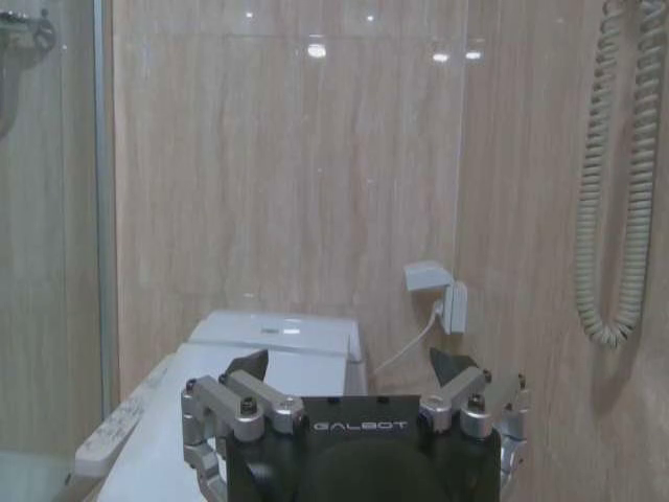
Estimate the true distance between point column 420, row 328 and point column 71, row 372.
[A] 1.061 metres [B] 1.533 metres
[A] 1.061 metres
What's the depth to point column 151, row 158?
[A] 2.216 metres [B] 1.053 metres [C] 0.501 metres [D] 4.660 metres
[B] 1.053 metres
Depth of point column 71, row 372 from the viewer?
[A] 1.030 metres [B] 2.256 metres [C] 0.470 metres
[A] 1.030 metres
